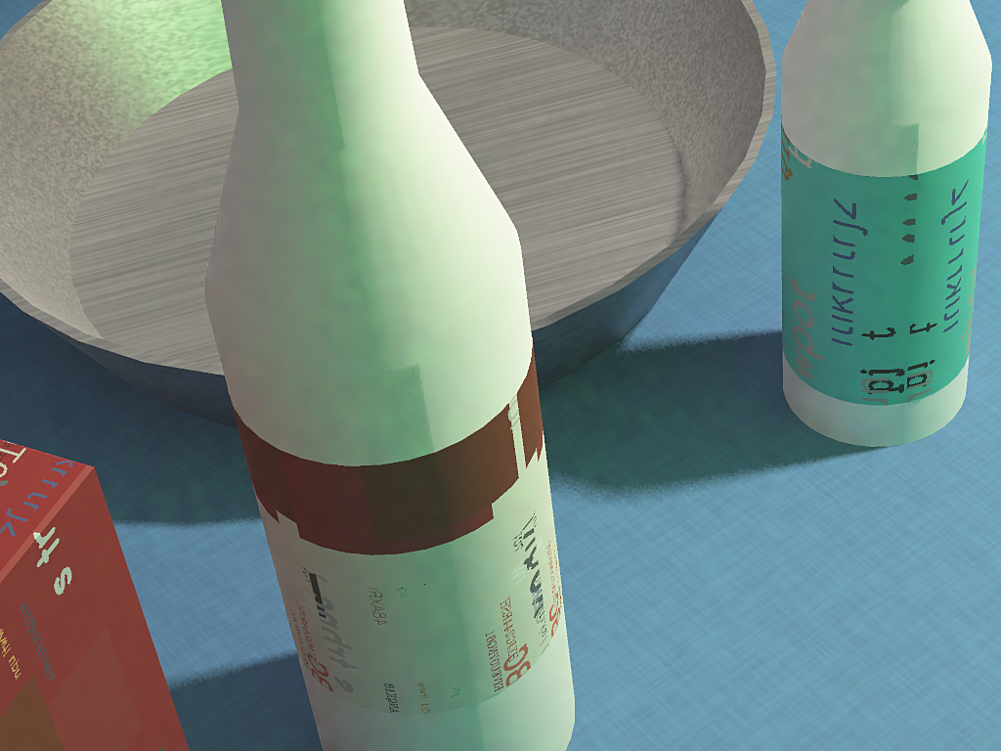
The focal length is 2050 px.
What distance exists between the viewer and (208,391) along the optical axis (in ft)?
1.722

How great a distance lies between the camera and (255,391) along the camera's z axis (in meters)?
0.376

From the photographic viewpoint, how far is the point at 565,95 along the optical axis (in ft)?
2.121

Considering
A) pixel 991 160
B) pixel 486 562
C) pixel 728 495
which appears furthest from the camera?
pixel 991 160

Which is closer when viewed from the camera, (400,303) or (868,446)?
(400,303)

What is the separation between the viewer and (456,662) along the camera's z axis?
0.420m

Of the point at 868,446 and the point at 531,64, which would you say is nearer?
the point at 868,446

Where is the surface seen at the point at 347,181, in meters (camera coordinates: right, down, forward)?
(-0.026, -0.033, 0.348)

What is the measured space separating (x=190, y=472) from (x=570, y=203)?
0.467ft

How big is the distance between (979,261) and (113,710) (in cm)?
31.0

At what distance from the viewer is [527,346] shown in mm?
391

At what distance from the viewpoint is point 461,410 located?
0.376 metres

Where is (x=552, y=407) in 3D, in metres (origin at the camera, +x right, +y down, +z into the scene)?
(0.014, 0.009, 0.550)

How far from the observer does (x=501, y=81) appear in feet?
2.150

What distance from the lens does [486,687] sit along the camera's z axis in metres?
0.429

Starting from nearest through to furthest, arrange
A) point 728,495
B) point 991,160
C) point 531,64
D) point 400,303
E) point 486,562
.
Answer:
point 400,303 → point 486,562 → point 728,495 → point 991,160 → point 531,64

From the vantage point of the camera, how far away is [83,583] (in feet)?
1.118

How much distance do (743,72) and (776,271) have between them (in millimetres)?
59

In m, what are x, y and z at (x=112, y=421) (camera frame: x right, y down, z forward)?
(-0.107, 0.013, 0.563)

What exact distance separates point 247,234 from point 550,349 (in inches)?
7.00

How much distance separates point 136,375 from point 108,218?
4.06 inches

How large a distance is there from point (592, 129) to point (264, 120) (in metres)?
0.296
